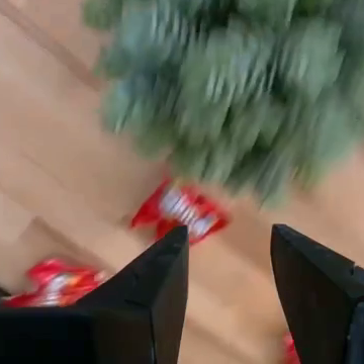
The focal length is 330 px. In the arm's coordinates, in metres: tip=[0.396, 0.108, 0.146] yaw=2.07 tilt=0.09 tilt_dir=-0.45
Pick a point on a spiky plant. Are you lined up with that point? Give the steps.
Spiky plant: at (268, 81)
Where the gripper would land: (234, 185)
Error right in the picture ≈ 0.009 m
Error up in the picture ≈ 0.048 m
Picture right, in the arm's axes = (cos(yaw), sin(yaw)) = (cos(2.07), sin(2.07)) = (-0.479, 0.878)
Picture up, in the arm's axes = (-sin(yaw), cos(yaw)) = (-0.878, -0.479)
Move = error right × picture right + error up × picture up = 0.009 × (-0.479, 0.878) + 0.048 × (-0.878, -0.479) = (-0.046, -0.015) m
New position = tip + move = (0.396, 0.108) + (-0.046, -0.015) = (0.350, 0.093) m
Distance to move = √((-0.046)² + (-0.015)²) = 0.048 m
Lined up (within 0.02 m)? 0.048 ≥ 0.02, so no
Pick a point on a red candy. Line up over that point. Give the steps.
Red candy: at (179, 211)
Where the gripper would land: (234, 185)
Error right in the picture ≈ -0.038 m
Error up in the picture ≈ -0.060 m
Picture right, in the arm's axes = (cos(yaw), sin(yaw)) = (cos(2.07), sin(2.07)) = (-0.479, 0.878)
Picture up, in the arm's axes = (-sin(yaw), cos(yaw)) = (-0.878, -0.479)
Move = error right × picture right + error up × picture up = -0.038 × (-0.479, 0.878) + (-0.060) × (-0.878, -0.479) = (0.071, -0.005) m
New position = tip + move = (0.396, 0.108) + (0.071, -0.005) = (0.467, 0.103) m
Distance to move = √(0.071² + (-0.005)²) = 0.071 m
Lined up before the move (within 0.02 m)? 0.071 ≥ 0.02, so no
